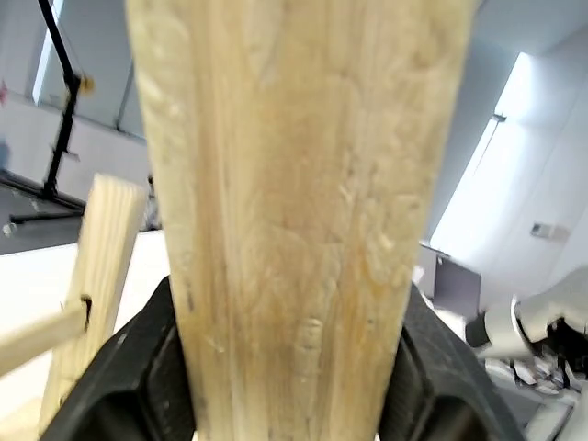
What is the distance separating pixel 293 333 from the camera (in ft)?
0.195

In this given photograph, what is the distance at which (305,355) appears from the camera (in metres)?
0.061

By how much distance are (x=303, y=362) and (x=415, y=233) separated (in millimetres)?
37

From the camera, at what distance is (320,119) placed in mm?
53

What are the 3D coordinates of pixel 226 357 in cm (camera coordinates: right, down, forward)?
(-1.5, 2.6, 6.2)

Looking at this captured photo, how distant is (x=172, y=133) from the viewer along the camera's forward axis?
56 mm

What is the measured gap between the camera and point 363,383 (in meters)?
0.062

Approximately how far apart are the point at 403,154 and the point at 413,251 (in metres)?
0.021

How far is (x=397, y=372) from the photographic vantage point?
6.1 cm

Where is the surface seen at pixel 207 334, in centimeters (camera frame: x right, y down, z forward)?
(-1.9, 2.0, 6.0)

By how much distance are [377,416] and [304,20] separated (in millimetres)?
83

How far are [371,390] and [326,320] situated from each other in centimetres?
2.0

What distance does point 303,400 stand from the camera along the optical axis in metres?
0.064

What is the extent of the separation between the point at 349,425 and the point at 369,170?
5.9cm

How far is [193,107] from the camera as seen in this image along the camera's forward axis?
5.4cm

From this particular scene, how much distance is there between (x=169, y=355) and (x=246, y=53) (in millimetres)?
61

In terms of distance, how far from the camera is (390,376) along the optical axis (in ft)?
0.202

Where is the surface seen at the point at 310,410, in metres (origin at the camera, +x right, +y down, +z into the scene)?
(0.004, 0.040, 0.065)
